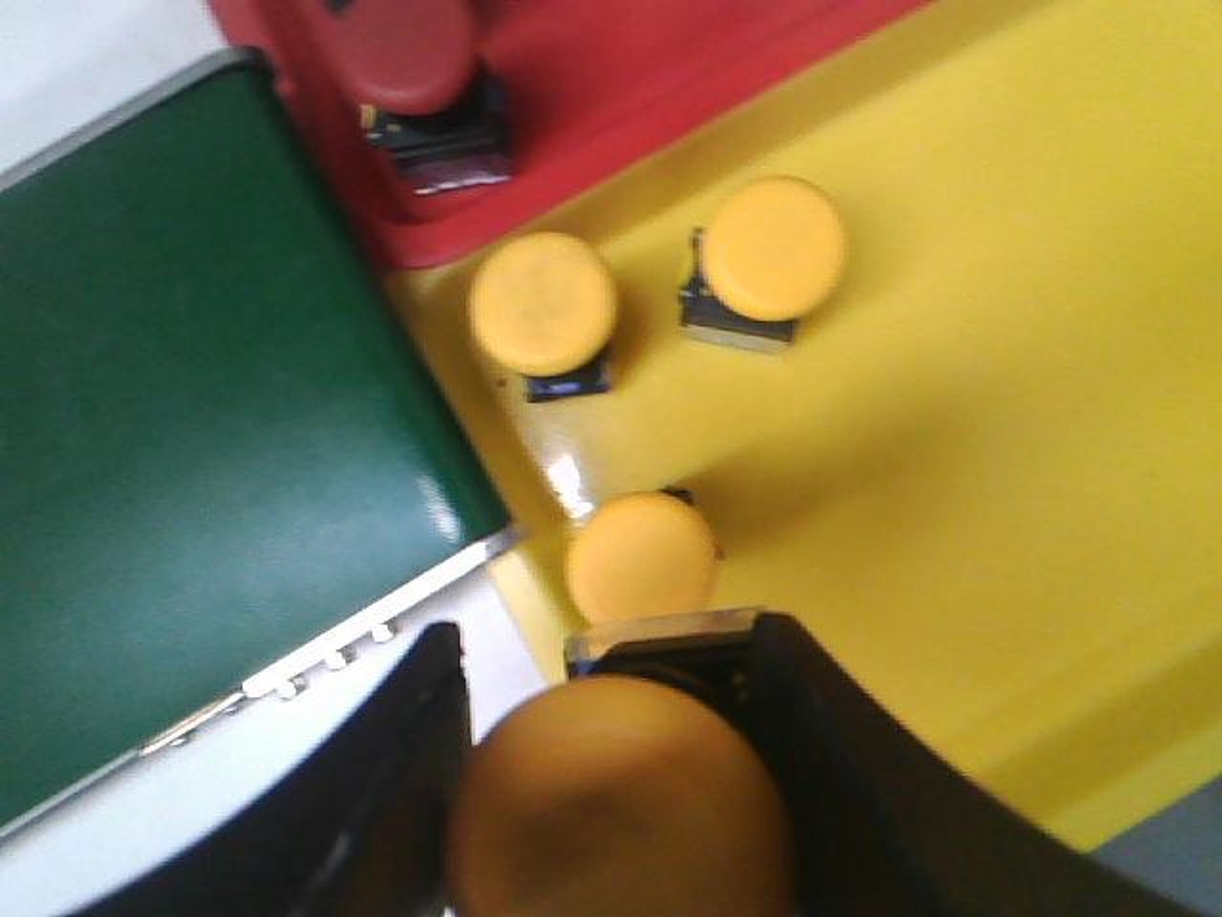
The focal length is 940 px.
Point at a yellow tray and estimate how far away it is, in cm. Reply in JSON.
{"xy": [969, 476], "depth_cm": 31.2}
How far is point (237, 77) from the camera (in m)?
0.260
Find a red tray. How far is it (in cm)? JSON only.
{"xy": [608, 81], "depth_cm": 32.5}
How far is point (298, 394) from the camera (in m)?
0.252
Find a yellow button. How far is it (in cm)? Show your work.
Position in the image: (545, 287)
Endpoints: (470, 303), (615, 303)
Size in pixels = 615 − 470 = 145 px
Real size ≈ 3.8 cm
Depth = focal length × real size ÷ size in pixels = 940 × 3.8 ÷ 145 = 24.6 cm
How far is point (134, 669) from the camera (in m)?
0.247
